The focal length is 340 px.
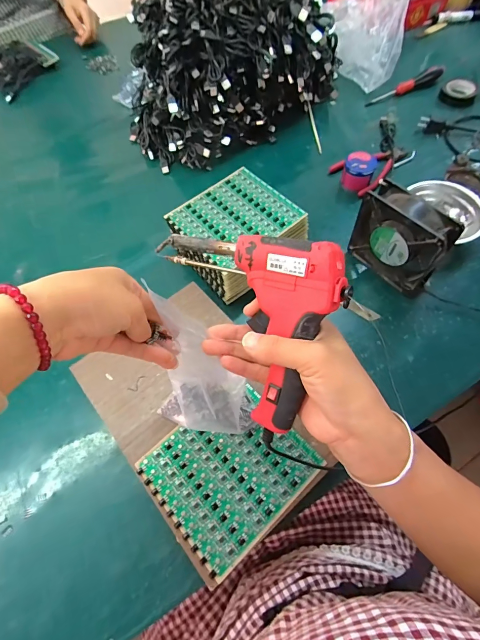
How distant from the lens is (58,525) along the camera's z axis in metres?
0.371

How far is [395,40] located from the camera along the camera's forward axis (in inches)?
26.40

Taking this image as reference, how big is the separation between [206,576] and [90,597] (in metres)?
0.123

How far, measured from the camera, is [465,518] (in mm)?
242

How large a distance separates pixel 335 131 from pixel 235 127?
216 millimetres

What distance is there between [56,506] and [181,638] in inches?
8.68

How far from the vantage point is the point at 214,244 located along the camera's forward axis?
295 mm

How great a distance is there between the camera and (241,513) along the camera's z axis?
344 mm

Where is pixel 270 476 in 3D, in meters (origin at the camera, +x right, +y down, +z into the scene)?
(0.032, 0.166, 0.359)

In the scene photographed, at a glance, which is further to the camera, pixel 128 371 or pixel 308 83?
pixel 308 83

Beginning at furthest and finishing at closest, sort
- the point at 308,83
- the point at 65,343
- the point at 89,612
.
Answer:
1. the point at 308,83
2. the point at 89,612
3. the point at 65,343

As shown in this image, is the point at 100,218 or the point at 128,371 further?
the point at 100,218

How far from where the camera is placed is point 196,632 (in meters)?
0.405

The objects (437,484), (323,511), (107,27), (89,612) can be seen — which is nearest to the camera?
(437,484)

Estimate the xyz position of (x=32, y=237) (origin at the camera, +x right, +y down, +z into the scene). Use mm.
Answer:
(-372, -148, 604)

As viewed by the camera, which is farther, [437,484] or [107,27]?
[107,27]

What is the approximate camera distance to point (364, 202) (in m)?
0.449

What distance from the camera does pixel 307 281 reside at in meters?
0.239

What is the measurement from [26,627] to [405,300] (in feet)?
1.907

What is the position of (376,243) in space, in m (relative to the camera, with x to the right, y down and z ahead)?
(0.192, -0.107, 0.475)

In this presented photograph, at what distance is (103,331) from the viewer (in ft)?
0.760

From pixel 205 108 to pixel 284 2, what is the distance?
195 mm

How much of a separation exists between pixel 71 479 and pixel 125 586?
0.131 metres
